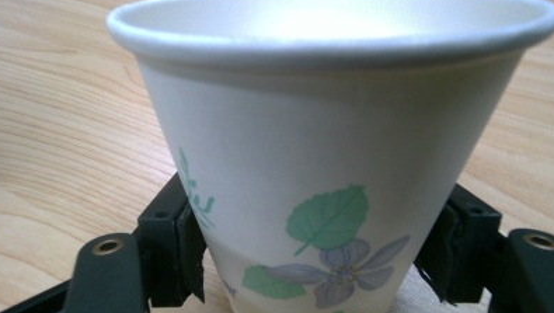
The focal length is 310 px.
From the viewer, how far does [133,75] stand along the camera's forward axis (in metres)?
0.19

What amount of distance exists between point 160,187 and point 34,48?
17.0 cm

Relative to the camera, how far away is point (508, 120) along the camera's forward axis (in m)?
0.16

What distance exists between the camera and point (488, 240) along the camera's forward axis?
68mm

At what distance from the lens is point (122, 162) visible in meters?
0.15

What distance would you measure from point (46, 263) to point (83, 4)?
228 millimetres

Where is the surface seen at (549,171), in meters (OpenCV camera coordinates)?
(0.123, 0.007, 0.136)

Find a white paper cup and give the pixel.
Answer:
[319,131]

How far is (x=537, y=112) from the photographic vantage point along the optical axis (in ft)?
0.52

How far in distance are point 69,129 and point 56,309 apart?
0.13 m

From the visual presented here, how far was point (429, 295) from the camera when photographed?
107 mm

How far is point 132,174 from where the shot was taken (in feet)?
0.48

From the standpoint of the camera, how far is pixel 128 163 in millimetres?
150

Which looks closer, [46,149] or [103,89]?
[46,149]

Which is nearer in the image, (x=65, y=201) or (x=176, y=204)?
(x=176, y=204)

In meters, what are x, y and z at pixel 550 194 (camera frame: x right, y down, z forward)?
(0.117, 0.016, 0.129)

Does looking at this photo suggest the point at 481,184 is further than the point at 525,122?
No

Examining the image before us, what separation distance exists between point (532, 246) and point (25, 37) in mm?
312
